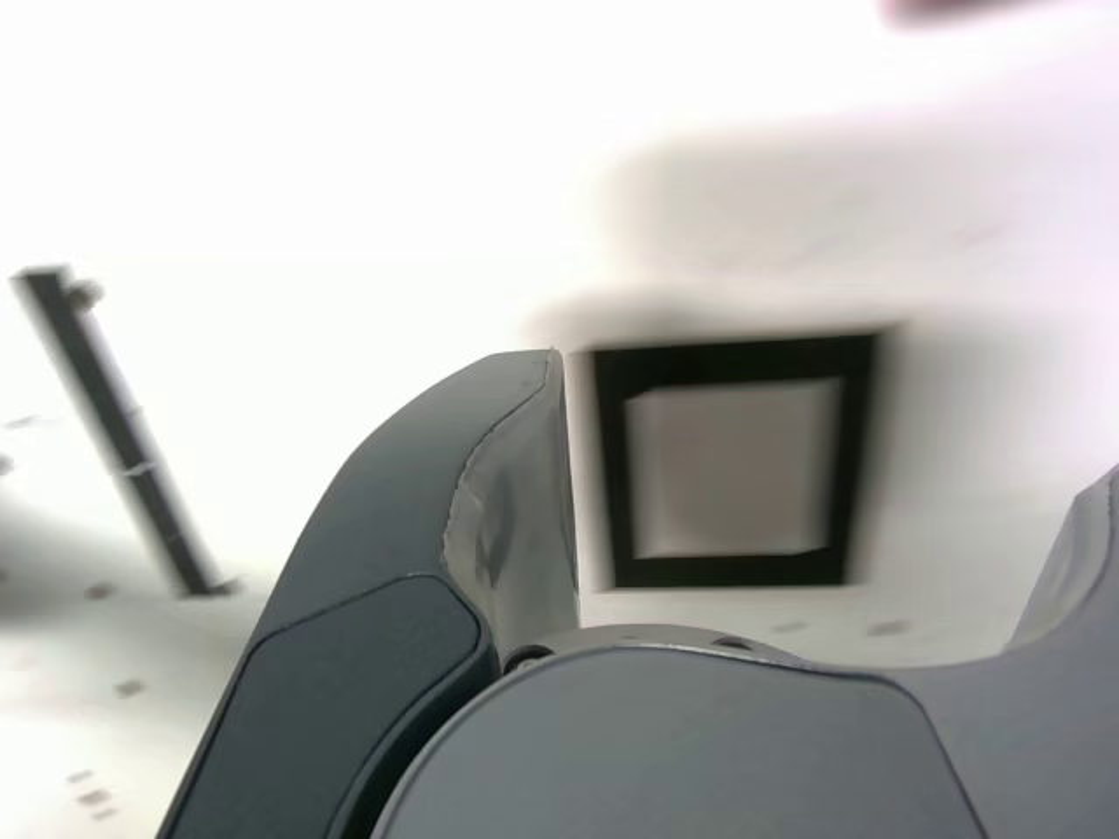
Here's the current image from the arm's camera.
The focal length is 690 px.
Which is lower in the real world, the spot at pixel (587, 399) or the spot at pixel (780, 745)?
The spot at pixel (587, 399) is lower.
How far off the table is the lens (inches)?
It's 8.1 inches up.
